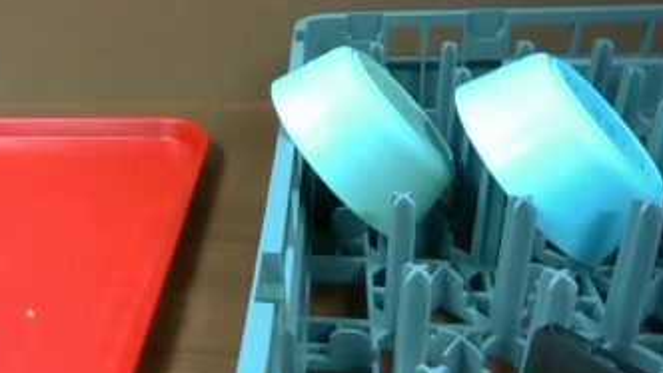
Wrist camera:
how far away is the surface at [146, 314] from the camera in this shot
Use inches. Somewhere near 14.1in.
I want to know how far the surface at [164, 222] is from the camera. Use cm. The surface at [164, 222] sits about 44.7cm away.
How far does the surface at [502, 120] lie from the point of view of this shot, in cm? Close to 34.3cm.
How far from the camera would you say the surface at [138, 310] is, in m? About 0.369m.
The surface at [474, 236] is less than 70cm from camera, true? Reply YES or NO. YES
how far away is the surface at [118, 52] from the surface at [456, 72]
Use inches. About 12.7in.
